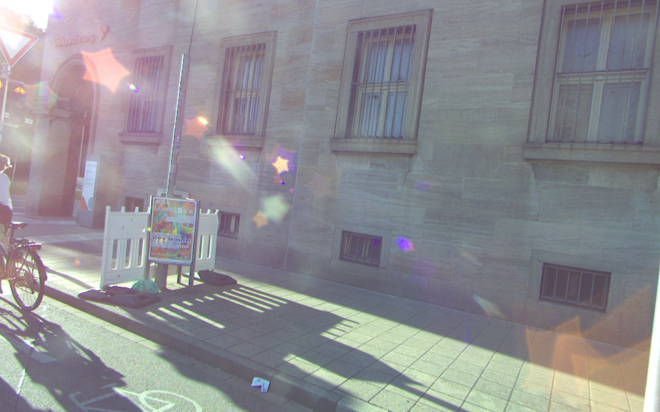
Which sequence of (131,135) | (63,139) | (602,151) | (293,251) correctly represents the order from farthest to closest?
(63,139) → (131,135) → (293,251) → (602,151)

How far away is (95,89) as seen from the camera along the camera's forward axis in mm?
12148

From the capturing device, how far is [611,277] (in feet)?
18.9

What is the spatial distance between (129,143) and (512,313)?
9959 millimetres

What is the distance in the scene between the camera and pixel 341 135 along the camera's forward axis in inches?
310

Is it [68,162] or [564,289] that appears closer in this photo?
[564,289]

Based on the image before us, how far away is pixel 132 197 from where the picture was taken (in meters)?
11.0

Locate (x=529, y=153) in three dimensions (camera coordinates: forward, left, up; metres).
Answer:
(6.20, -2.92, 0.74)

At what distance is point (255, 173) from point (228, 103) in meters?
2.00

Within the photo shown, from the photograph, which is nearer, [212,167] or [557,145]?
[557,145]

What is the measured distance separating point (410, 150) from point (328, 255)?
2.41m

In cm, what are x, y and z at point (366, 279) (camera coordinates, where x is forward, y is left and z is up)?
(744, -65, -125)

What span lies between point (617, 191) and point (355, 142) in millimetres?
4032

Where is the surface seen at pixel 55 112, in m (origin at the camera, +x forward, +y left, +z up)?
(13.53, 8.94, 2.91)

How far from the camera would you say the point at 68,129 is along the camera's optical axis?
14.0m

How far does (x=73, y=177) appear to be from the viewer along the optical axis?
1445cm

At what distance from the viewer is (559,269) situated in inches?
238

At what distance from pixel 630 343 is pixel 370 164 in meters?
4.54

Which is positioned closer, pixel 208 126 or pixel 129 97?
pixel 208 126

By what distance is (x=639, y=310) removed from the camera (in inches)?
216

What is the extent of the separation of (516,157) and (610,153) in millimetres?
1171

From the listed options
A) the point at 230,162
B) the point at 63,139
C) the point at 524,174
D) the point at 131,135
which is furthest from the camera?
the point at 63,139

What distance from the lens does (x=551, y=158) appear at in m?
6.05
